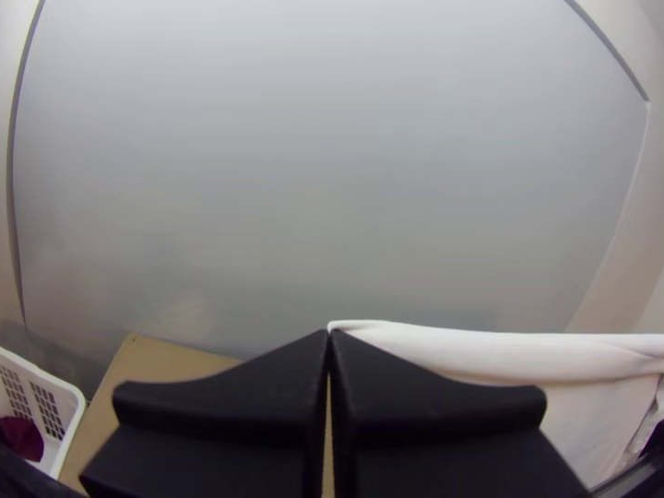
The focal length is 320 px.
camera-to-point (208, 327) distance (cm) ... 68.5
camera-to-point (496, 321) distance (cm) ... 76.7
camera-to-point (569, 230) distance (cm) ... 69.8
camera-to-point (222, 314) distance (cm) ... 67.9
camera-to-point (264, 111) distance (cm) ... 53.8
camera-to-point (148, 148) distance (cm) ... 52.2
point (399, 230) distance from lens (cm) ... 65.1
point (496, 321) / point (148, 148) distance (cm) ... 92.7
